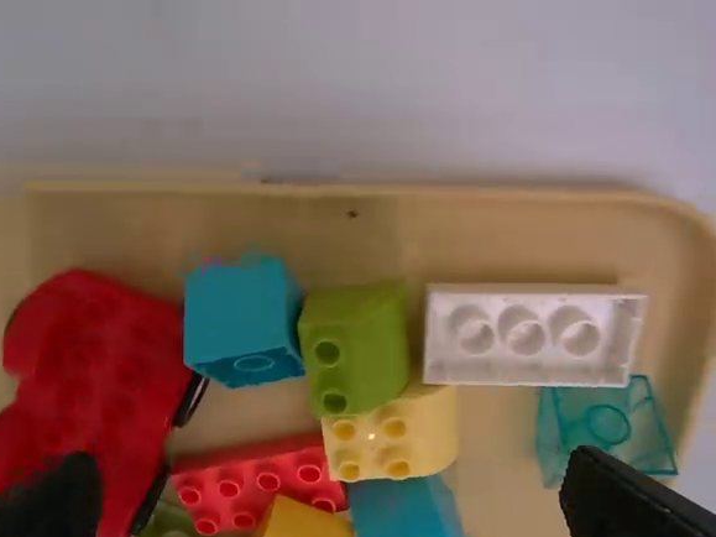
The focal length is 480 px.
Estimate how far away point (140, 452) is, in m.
0.17
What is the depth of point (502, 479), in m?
0.19
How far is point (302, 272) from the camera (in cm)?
16.3
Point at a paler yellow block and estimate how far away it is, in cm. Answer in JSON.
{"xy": [407, 438], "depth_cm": 15.7}
